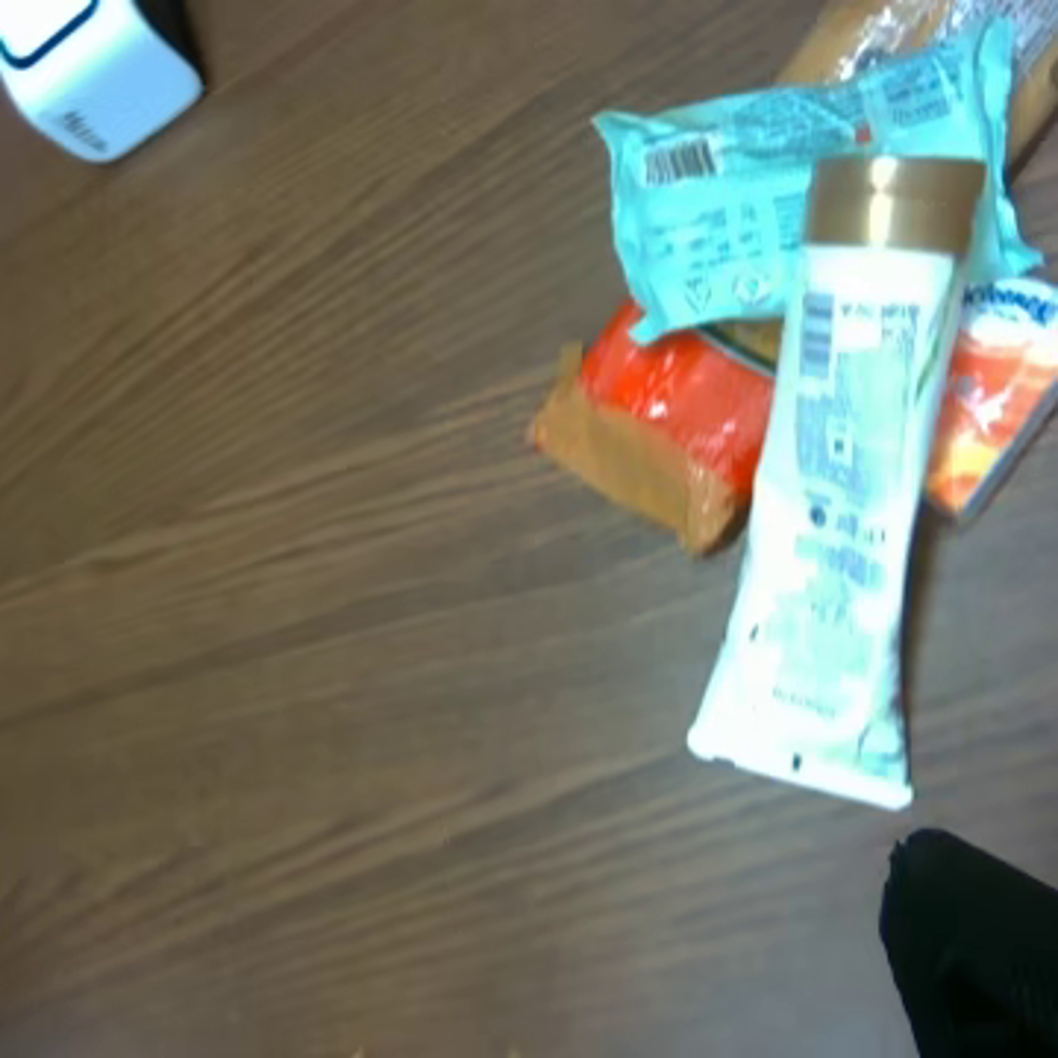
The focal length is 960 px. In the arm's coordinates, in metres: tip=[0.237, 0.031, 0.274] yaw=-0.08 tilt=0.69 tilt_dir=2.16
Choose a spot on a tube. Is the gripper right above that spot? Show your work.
Tube: pixel (803, 718)
Spot straight below the gripper: (780, 691)
Gap right in the picture ~ 0.007 m
Gap up in the picture ~ -0.008 m
Picture right, in the arm's axes = (cos(yaw), sin(yaw)) = (cos(-0.08), sin(-0.08)) = (0.997, -0.080)
Picture up, in the arm's axes = (-sin(yaw), cos(yaw)) = (0.080, 0.997)
Move = gap right * picture right + gap up * picture up = 0.007 * (0.997, -0.080) + (-0.008) * (0.080, 0.997) = (0.006, -0.009) m
New position = tip + move = (0.237, 0.031) + (0.006, -0.009) = (0.243, 0.022) m
Length of the move = sqrt(0.006**2 + (-0.009)**2) = 0.011 m
Lined up (within 0.02 m)? 0.011 < 0.02, so yes
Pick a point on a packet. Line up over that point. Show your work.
Packet: pixel (712, 163)
Spot straight below the gripper: (780, 691)
Gap right in the picture ~ -0.013 m
Gap up in the picture ~ 0.177 m
Picture right, in the arm's axes = (cos(yaw), sin(yaw)) = (cos(-0.08), sin(-0.08)) = (0.997, -0.080)
Picture up, in the arm's axes = (-sin(yaw), cos(yaw)) = (0.080, 0.997)
Move = gap right * picture right + gap up * picture up = -0.013 * (0.997, -0.080) + 0.177 * (0.080, 0.997) = (0.001, 0.178) m
New position = tip + move = (0.237, 0.031) + (0.001, 0.178) = (0.238, 0.209) m
Length of the move = sqrt(0.001**2 + 0.178**2) = 0.178 m
Lined up to begin with (within 0.02 m)? 0.178 >= 0.02, so no
